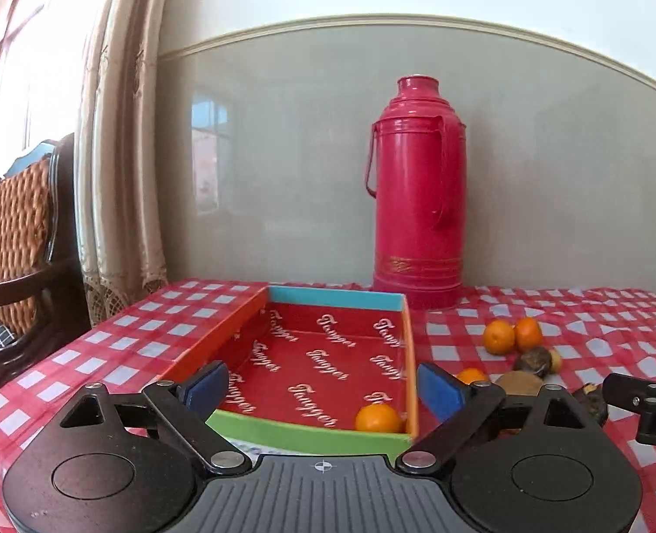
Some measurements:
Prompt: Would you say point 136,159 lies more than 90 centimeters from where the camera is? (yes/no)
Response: no

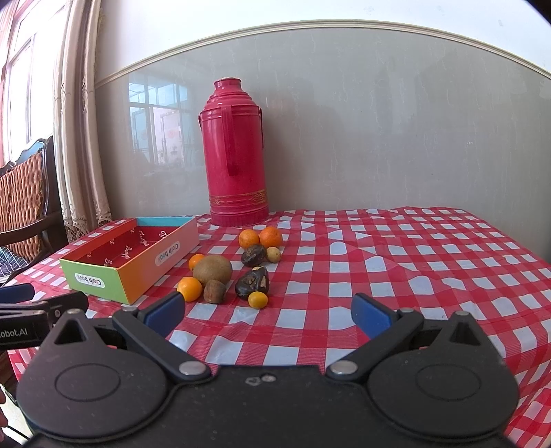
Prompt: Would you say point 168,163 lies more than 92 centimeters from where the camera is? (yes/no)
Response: no

